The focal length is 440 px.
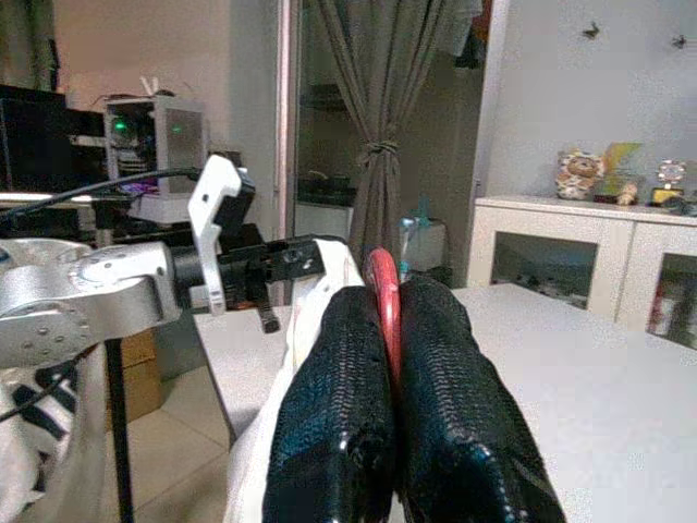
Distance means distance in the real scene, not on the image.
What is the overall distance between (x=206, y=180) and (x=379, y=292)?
0.27m

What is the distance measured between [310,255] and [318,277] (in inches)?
0.78

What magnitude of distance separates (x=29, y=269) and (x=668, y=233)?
1.19 meters

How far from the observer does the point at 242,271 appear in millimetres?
351

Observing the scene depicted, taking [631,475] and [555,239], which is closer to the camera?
[631,475]

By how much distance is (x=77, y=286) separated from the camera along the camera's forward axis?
0.30m

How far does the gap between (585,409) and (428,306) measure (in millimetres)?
578

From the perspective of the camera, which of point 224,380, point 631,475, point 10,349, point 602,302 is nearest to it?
point 10,349

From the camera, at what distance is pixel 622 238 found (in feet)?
3.48

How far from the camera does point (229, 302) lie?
0.35 metres

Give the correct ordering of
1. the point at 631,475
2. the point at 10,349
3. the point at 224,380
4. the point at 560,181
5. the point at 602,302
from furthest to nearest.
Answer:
the point at 560,181 → the point at 602,302 → the point at 224,380 → the point at 631,475 → the point at 10,349

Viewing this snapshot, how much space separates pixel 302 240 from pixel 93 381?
69.2 centimetres

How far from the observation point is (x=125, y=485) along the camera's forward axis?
32.62 inches

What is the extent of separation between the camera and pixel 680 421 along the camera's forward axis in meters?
0.54

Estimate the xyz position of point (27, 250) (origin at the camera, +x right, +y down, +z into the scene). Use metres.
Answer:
(-0.556, -0.010, 0.759)

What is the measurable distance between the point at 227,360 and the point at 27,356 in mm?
339

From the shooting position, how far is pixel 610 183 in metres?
1.32

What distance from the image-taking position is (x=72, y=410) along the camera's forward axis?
77.7 centimetres

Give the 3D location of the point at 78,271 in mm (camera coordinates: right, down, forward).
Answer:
(-192, 11, 312)

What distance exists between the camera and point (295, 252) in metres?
0.36

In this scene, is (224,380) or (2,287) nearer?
(2,287)

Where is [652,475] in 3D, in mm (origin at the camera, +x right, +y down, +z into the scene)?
(298, 216, 432)

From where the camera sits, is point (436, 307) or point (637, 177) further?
point (637, 177)
